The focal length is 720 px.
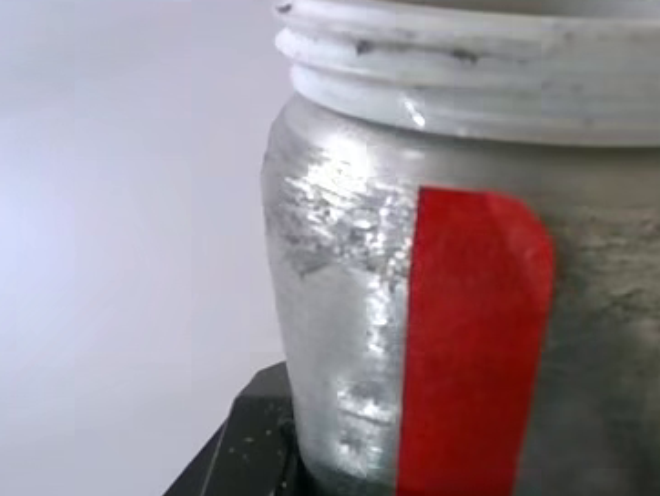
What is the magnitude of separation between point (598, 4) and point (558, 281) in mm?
34

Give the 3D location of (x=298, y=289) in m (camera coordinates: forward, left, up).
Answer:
(0.061, 0.003, -0.004)

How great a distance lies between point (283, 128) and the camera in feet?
0.213

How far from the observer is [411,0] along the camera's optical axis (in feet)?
0.235

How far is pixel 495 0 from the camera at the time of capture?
72 mm

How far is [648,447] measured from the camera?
0.180ft

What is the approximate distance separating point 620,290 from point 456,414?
16 mm

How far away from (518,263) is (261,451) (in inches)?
1.25

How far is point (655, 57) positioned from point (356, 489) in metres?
0.042

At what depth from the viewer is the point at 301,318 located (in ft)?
0.203

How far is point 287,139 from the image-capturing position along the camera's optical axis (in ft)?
0.208

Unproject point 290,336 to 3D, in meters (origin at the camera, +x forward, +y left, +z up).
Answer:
(0.065, 0.003, -0.008)

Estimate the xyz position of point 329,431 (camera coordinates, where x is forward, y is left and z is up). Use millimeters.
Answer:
(62, 0, -16)

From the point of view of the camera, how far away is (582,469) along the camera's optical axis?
5.5cm

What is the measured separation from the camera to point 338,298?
0.058 m

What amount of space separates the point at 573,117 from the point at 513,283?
1.3cm

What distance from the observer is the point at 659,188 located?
0.052 m
